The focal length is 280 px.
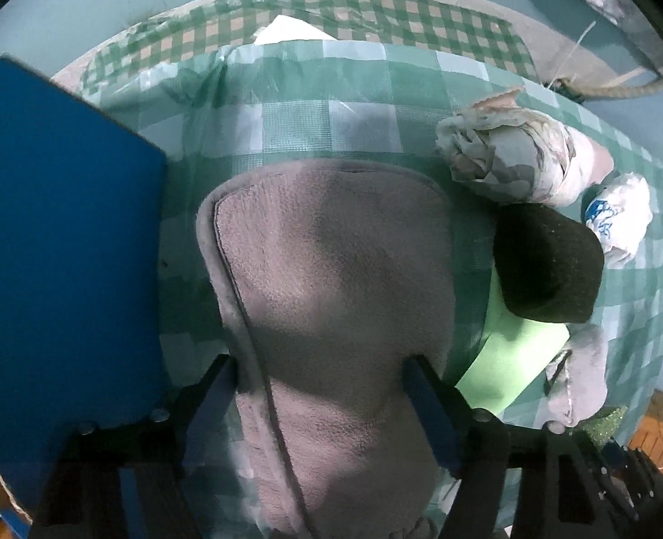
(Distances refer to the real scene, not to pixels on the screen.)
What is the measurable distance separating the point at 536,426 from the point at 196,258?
0.251 meters

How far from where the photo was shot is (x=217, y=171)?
12.4cm

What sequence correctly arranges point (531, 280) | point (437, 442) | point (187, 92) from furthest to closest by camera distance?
point (187, 92) → point (531, 280) → point (437, 442)

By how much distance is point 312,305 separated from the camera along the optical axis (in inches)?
4.36

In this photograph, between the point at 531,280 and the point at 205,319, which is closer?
the point at 531,280

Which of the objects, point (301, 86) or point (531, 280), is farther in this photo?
point (301, 86)

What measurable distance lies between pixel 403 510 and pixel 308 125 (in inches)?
8.02

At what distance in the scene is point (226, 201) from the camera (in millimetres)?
108

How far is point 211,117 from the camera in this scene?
122mm

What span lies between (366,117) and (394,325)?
0.102m

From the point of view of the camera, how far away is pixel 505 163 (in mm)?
87

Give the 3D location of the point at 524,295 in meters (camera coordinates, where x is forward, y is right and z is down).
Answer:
(0.104, 0.087, 0.010)

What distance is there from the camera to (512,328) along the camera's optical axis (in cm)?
12.6

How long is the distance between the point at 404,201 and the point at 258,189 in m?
0.062

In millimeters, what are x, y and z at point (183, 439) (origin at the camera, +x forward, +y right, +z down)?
(59, -41, 47)

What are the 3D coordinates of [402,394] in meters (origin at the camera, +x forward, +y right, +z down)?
(0.113, 0.032, 0.055)

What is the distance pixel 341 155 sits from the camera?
12.8 centimetres

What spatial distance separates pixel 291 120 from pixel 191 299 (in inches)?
4.02

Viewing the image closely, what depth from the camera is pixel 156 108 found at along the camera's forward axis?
0.390 feet

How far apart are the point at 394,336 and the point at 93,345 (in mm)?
120

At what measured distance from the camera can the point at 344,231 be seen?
0.112 m

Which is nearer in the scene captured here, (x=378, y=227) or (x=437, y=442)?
(x=437, y=442)

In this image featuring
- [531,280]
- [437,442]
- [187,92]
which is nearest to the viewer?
[437,442]
